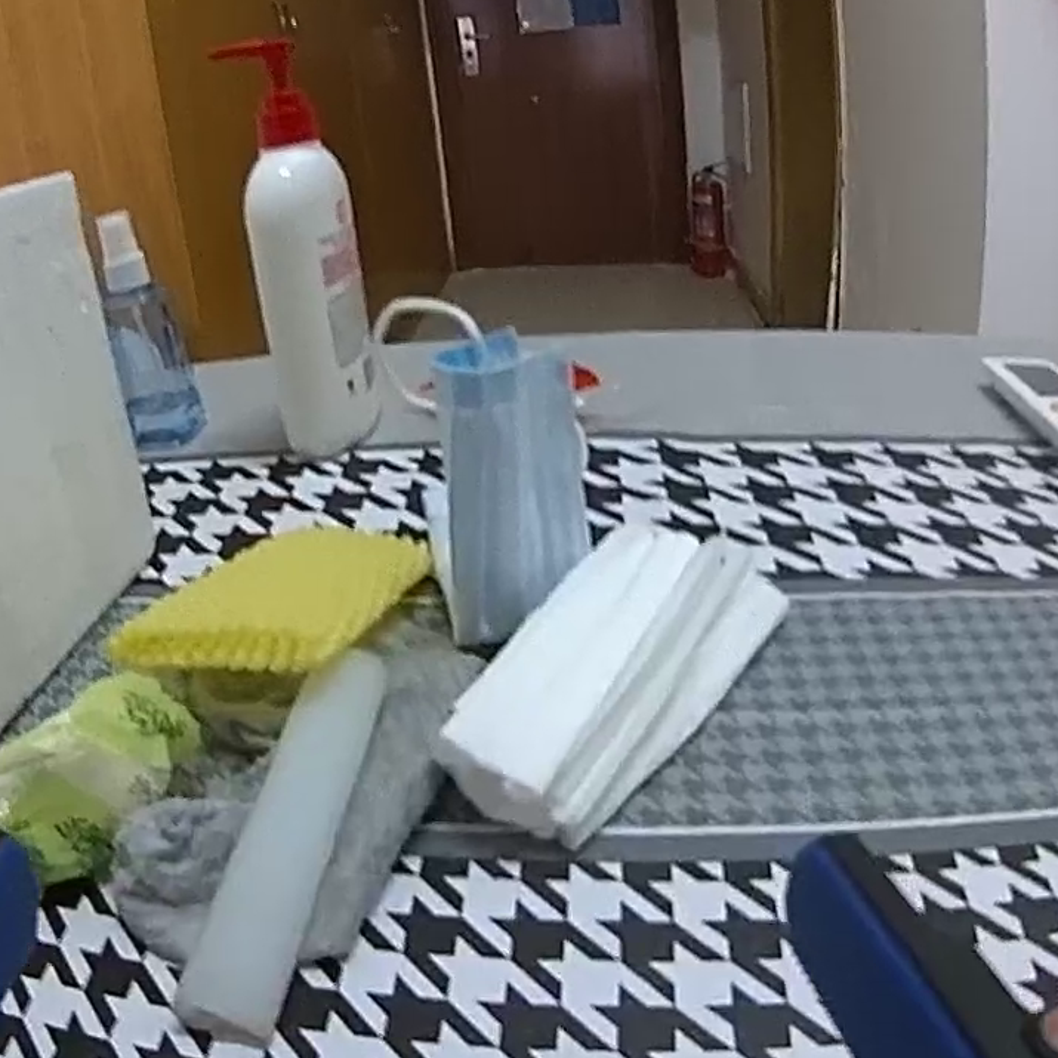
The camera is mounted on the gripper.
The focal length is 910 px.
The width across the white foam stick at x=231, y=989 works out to 2.1 centimeters.
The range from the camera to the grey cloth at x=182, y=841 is 20.4 centimeters.
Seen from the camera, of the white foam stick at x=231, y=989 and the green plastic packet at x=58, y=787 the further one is the green plastic packet.
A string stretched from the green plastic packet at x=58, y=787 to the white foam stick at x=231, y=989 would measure 6.8 centimeters.
